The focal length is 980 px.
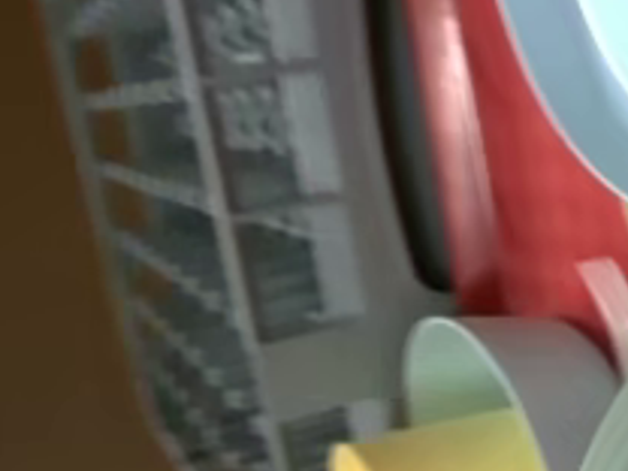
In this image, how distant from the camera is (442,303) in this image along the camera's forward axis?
1.370ft

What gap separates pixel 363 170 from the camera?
40.3cm

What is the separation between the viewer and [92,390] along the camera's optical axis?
0.87m

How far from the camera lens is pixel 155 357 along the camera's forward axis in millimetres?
809

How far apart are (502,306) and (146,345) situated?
480 millimetres

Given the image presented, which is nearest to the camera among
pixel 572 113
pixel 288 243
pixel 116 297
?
pixel 572 113

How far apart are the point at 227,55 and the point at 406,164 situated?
0.08 metres

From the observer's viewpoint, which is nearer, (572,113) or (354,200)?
(572,113)

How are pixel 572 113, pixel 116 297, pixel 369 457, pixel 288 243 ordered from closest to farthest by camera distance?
1. pixel 572 113
2. pixel 369 457
3. pixel 288 243
4. pixel 116 297

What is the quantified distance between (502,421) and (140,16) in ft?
1.62

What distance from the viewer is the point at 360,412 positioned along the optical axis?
0.42 m

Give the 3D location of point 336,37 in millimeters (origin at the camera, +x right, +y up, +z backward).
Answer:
(11, 76, -394)

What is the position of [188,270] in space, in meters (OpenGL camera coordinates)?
(-0.076, -0.024, -0.669)

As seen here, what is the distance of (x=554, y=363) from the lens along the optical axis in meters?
0.32

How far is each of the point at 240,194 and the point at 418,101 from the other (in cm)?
7.9

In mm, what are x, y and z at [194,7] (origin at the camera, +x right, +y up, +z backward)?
(-40, 82, -384)

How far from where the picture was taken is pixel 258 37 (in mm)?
390

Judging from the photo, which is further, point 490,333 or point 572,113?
point 490,333

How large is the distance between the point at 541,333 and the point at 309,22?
0.494ft

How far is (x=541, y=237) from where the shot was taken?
359 millimetres

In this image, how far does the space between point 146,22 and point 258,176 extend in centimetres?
38.7

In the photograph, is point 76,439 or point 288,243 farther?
point 76,439

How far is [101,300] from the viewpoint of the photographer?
87.0 centimetres
